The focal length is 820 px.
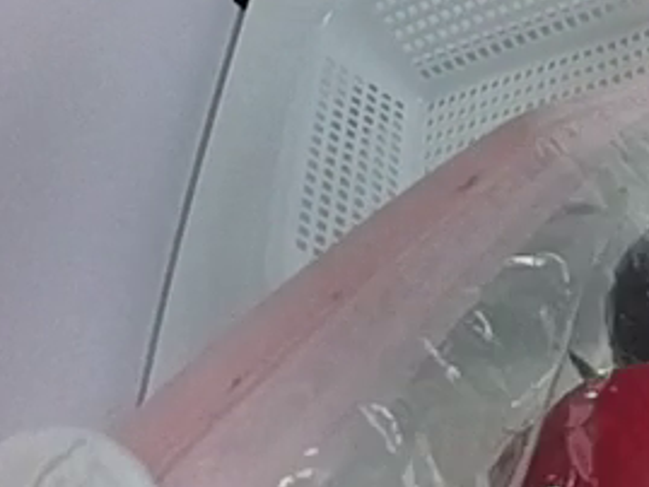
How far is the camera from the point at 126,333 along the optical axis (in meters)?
0.739

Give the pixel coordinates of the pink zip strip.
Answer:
[353,355]

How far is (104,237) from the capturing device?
2.425ft

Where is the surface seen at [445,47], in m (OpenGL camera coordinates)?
(0.091, 0.149, -0.607)

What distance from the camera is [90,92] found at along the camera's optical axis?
0.756 m

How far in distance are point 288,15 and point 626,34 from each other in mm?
413

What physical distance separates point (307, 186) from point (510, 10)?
0.640ft

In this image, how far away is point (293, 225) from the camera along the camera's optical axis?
0.531 meters

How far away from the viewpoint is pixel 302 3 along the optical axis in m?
0.848

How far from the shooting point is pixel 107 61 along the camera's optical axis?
78.0cm

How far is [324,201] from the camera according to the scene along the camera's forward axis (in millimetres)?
555

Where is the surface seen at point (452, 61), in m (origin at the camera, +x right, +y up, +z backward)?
(0.097, 0.140, -0.615)

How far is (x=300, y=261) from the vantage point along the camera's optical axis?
0.521m

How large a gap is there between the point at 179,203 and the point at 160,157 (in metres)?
0.050
